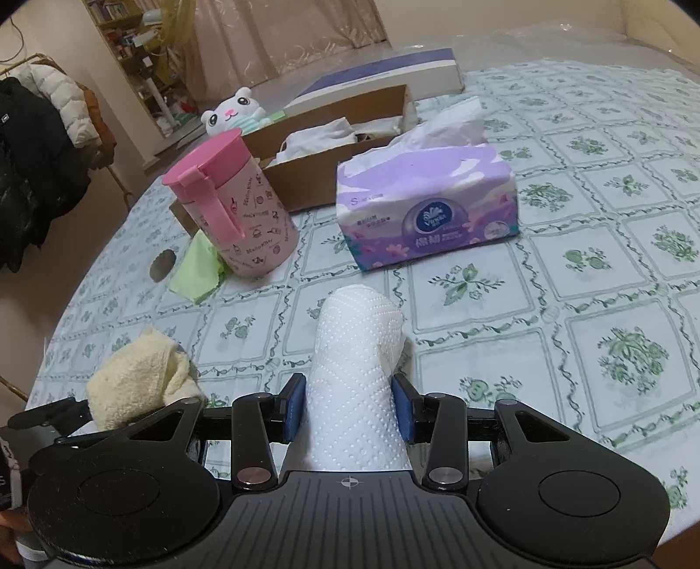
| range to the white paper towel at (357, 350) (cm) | 13 |
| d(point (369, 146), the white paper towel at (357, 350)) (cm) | 24 |
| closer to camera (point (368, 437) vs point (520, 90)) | point (368, 437) |
